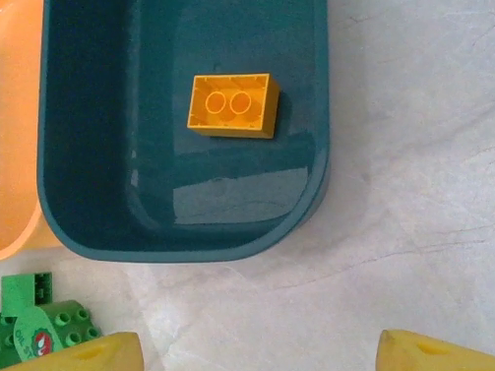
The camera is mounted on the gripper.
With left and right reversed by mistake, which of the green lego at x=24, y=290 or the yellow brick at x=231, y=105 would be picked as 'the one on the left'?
the yellow brick
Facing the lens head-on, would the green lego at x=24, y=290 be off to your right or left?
right
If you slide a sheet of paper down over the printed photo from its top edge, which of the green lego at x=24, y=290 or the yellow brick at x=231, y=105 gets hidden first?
the yellow brick
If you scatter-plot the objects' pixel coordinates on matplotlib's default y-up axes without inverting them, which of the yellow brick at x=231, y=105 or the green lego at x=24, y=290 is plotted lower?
the yellow brick
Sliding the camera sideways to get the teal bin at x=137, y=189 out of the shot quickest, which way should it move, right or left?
right
